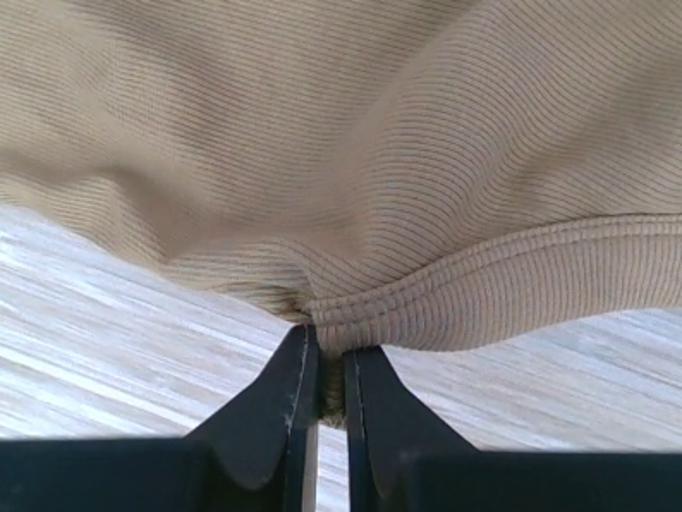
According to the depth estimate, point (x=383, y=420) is 9.1 centimeters from the camera.
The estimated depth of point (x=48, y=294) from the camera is 21.1 centimeters.
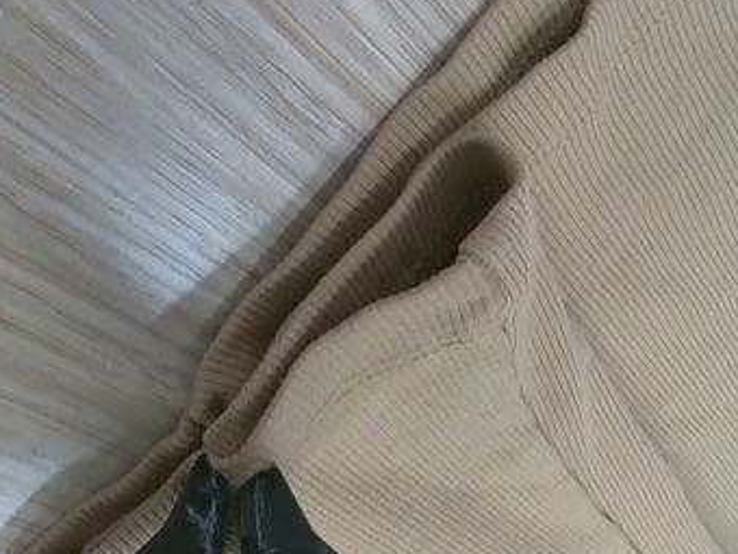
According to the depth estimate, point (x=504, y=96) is 14.9 centimeters from the camera.
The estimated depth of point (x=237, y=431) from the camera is 14.1 centimeters.
